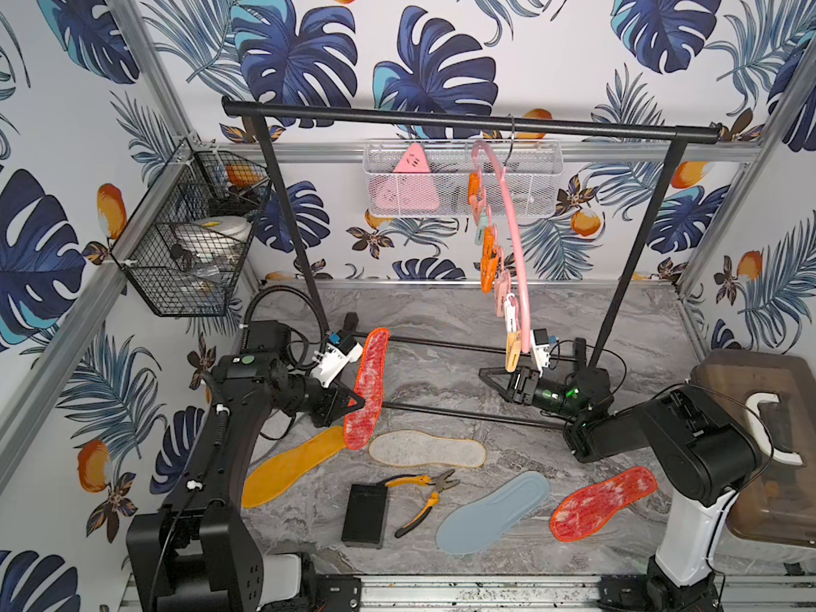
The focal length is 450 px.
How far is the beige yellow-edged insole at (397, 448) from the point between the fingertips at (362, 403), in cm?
17.7
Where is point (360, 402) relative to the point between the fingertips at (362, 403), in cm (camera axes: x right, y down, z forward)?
-0.1, -0.2, -0.8
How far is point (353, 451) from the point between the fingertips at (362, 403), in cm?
17.9
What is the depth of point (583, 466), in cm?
91.7
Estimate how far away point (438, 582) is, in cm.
79.0
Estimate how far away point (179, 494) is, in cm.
43.4
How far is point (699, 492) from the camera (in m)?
0.515
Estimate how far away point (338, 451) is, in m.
0.933
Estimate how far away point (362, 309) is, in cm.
119.4
